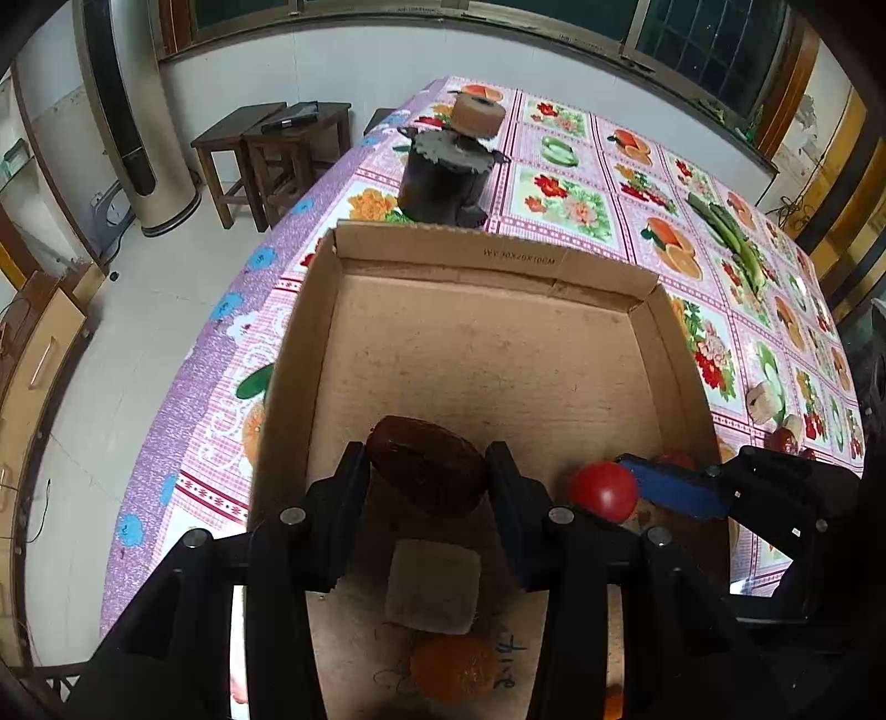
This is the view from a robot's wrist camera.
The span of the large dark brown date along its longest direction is 4 cm.
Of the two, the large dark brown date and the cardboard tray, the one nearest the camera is the large dark brown date.
